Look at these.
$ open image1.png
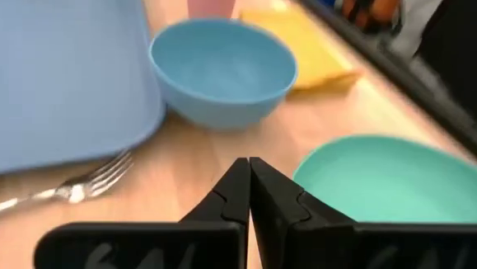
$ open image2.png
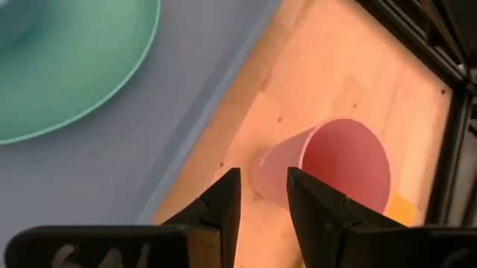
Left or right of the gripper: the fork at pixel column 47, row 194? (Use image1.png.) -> left
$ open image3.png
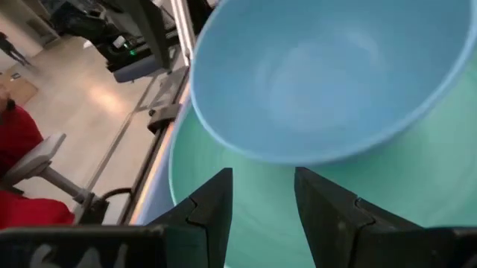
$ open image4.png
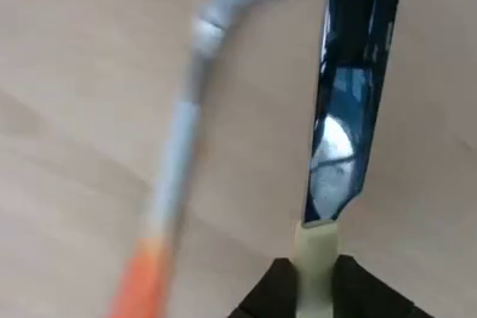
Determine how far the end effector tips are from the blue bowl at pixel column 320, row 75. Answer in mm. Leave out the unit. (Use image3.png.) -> 116
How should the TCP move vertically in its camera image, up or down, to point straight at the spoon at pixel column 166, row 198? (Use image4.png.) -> up
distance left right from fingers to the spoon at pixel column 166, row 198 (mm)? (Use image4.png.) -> left by 45
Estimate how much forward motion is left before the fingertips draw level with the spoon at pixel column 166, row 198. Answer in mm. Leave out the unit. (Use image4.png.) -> 27
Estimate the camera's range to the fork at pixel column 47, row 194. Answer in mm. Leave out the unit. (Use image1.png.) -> 216
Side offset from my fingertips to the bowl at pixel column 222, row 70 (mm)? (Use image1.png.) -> left by 10
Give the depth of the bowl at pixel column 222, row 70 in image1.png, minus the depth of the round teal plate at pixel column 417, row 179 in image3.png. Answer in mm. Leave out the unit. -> 189
